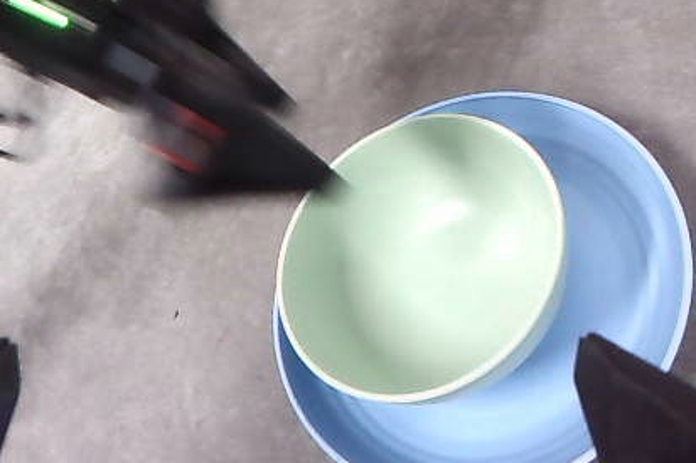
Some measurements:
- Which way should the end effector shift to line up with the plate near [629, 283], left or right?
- Right
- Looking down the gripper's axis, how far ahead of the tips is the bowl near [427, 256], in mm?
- 244 millimetres
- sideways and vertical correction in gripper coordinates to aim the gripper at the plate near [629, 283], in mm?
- 143 millimetres right, 90 millimetres down
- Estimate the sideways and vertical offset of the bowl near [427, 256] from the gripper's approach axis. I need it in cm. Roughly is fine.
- 7 centimetres right, 11 centimetres down
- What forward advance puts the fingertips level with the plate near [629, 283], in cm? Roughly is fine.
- 19 centimetres
